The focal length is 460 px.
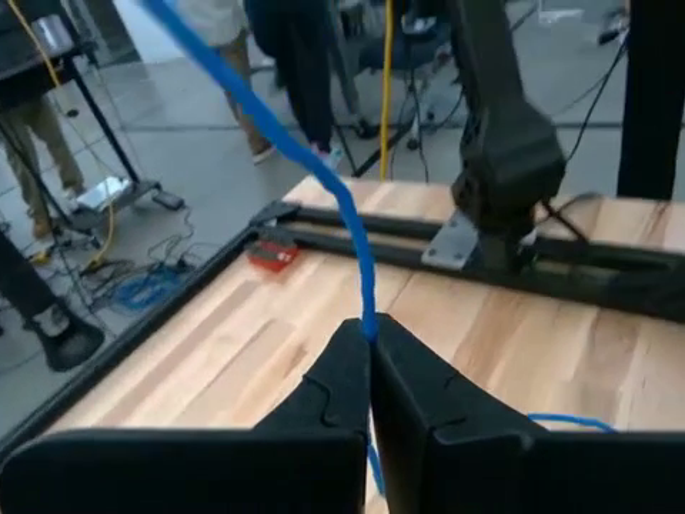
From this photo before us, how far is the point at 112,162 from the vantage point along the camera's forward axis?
3.35m

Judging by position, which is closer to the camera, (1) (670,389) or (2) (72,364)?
(1) (670,389)

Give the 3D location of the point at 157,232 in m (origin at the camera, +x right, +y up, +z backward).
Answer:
(-1.056, 0.142, -2.597)

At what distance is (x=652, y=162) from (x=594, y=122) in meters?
1.69

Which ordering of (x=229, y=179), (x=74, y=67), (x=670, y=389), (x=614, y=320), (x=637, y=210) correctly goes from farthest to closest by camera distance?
(x=229, y=179), (x=74, y=67), (x=637, y=210), (x=614, y=320), (x=670, y=389)

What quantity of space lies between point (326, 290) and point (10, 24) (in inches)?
98.09

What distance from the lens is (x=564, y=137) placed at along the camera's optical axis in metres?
2.13

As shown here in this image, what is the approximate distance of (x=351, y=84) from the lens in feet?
8.85

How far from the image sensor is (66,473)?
34mm

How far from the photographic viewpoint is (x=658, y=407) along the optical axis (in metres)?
0.34

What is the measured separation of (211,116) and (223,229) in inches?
81.19

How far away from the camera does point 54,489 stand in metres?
0.03

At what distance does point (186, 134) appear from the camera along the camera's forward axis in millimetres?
3898

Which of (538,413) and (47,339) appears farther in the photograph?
(47,339)

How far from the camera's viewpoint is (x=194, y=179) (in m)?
3.09

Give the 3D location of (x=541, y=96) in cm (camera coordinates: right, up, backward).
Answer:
(107.1, 86.6, -252.7)

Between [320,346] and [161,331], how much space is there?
0.22 meters
